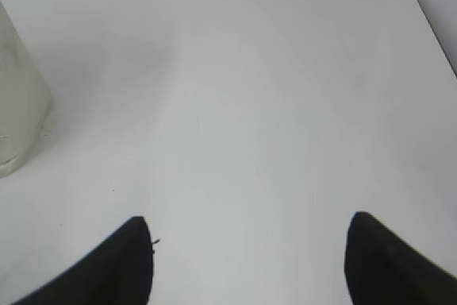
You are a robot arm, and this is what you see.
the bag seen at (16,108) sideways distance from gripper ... 219 millimetres to the left
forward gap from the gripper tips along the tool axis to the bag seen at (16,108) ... 269 millimetres
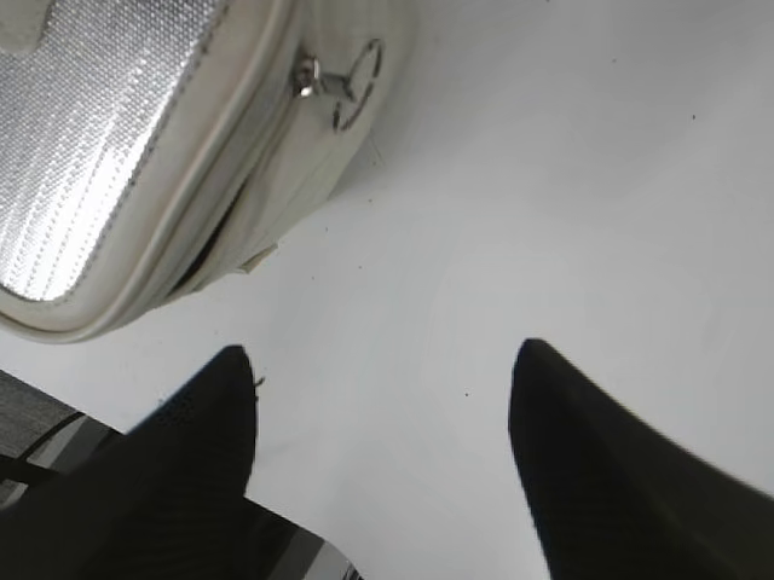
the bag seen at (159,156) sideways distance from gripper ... 53 millimetres to the left
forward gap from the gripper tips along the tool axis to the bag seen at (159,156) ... 44 millimetres
